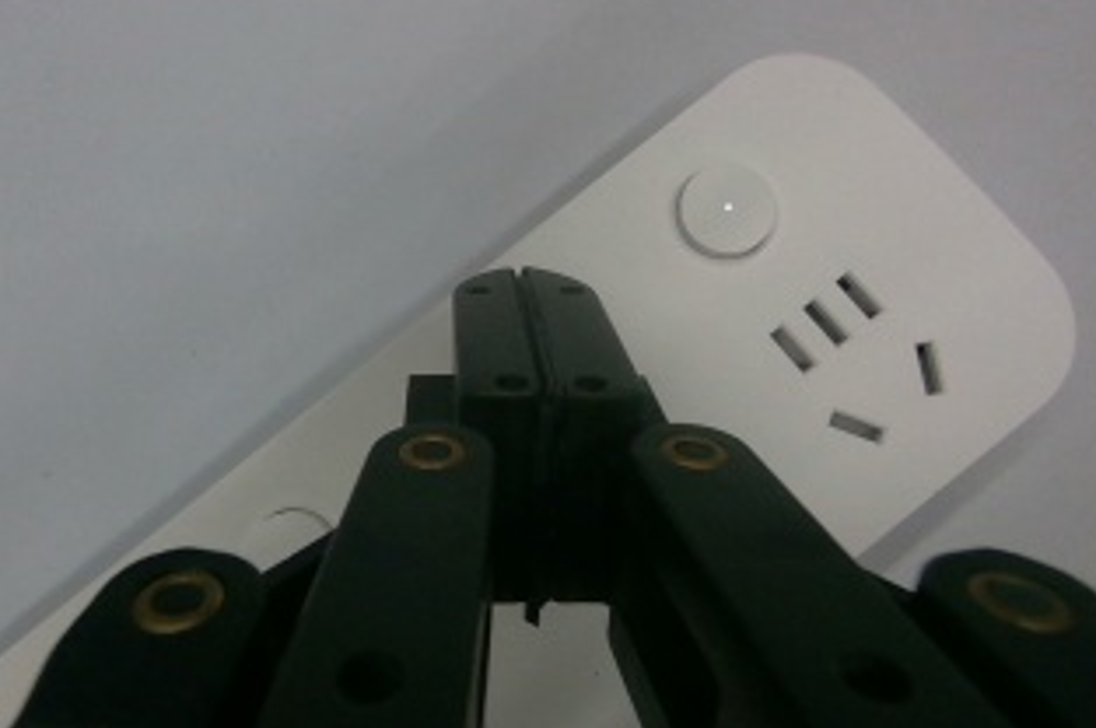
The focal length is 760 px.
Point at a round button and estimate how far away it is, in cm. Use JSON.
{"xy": [726, 211], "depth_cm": 11.7}
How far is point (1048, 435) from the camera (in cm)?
13.8
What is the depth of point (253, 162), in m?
0.160
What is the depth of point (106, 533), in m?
0.152
